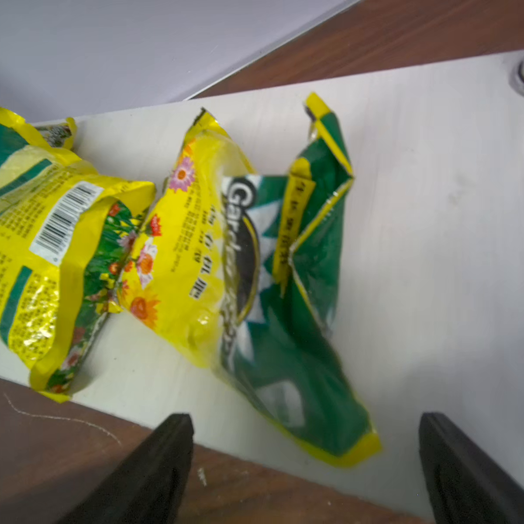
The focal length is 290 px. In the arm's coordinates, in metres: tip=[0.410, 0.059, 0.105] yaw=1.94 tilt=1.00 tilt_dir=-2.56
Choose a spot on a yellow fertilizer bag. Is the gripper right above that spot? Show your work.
Yellow fertilizer bag: at (25, 226)
Where the gripper would land: (309, 432)
Gap right in the image ≈ -0.122 m
Gap up in the image ≈ 0.079 m
Image right, in the arm's axes = (cos(yaw), sin(yaw)) = (cos(1.94), sin(1.94)) = (-0.361, 0.933)
Image up, in the arm's axes = (-sin(yaw), cos(yaw)) = (-0.933, -0.361)
Move = gap right × image right + gap up × image up = -0.122 × (-0.361, 0.933) + 0.079 × (-0.933, -0.361) = (-0.030, -0.142) m
Target = tip + move = (0.410, 0.059) + (-0.030, -0.142) = (0.380, -0.083) m
Distance to move = √((-0.030)² + (-0.142)²) = 0.145 m
Lined up (within 0.02 m)? 0.145 ≥ 0.02, so no
